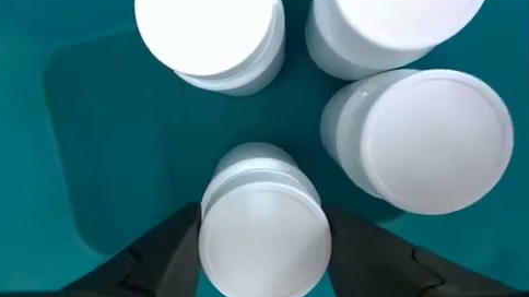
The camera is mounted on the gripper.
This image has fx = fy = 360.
does the gripper's pointing line pass within 4 cm of the round white cap at pixel (204,4)
Yes or no? no
Looking down the gripper's axis, how far ahead of the tips is the round white cap at pixel (204,4) in cm? Digits only. 1.1
